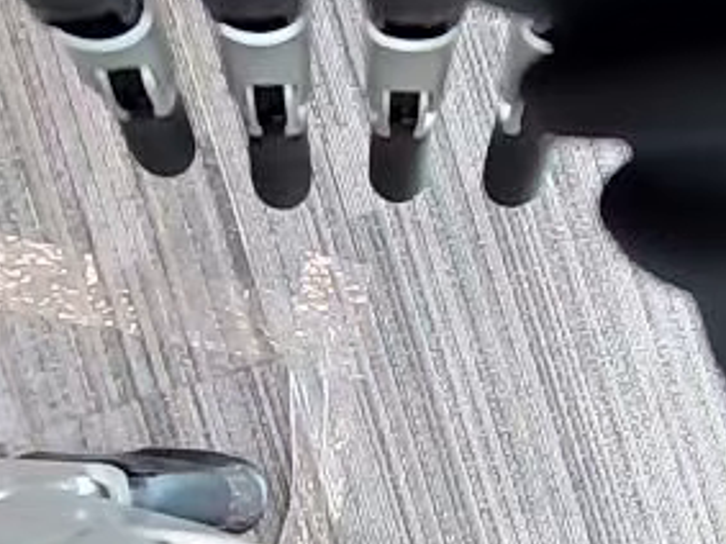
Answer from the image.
Which one is less deep in the scene, pixel x=26, y=73 or pixel x=563, y=70?
Options: pixel x=563, y=70 | pixel x=26, y=73
-> pixel x=563, y=70
Which one is less deep in the scene, pixel x=278, y=183 or pixel x=488, y=329?
Options: pixel x=278, y=183 | pixel x=488, y=329
-> pixel x=278, y=183
Which one is less deep in the scene, pixel x=309, y=263 or pixel x=637, y=209?
Options: pixel x=637, y=209 | pixel x=309, y=263
-> pixel x=637, y=209
